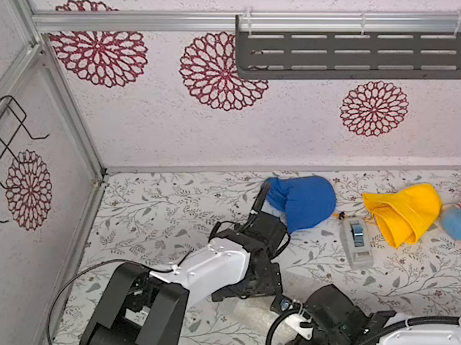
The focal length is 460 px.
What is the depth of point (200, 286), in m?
0.589
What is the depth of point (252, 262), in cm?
71.6
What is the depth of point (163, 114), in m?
1.146
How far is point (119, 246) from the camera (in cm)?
108.5
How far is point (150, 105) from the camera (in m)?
1.123
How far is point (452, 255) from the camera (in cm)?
106.9
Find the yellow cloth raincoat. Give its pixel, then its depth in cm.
(403, 214), 104.5 cm
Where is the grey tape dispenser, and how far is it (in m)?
(357, 230), 1.050 m
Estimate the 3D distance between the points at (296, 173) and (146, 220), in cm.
40.4
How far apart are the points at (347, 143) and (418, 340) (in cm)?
72.5
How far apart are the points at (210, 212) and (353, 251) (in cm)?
37.2
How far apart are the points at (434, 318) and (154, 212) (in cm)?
77.8
